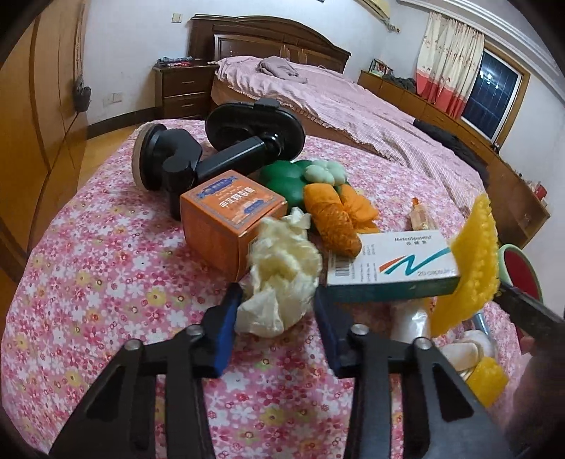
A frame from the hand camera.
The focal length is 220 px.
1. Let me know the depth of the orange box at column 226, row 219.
~10.8 centimeters
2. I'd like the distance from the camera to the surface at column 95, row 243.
~12.0 centimeters
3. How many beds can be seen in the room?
There is one bed.
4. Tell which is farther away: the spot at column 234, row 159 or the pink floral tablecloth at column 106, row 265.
the spot at column 234, row 159
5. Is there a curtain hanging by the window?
Yes, a red and cream curtain hangs by the window.
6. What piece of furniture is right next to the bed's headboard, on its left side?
A dark wooden nightstand
